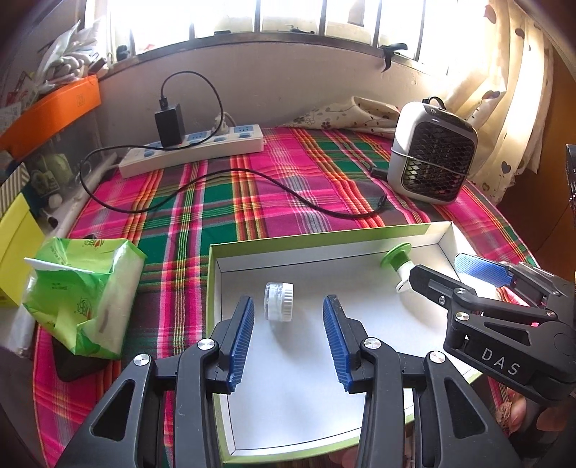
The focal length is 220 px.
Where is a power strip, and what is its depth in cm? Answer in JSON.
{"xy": [244, 138], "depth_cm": 31.5}
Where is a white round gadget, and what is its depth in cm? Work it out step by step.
Pixel: (279, 295)
Endpoints: (277, 321), (279, 282)
Span in the image = √((279 − 277)² + (321 − 282)²) = 39 px
True span ≈ 2.6 cm
Distance = focal length × true span ÷ span in the image = 220 × 2.6 ÷ 39 = 14.7 cm
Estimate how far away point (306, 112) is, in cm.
44.3
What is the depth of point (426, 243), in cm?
20.8
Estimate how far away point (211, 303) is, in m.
0.133
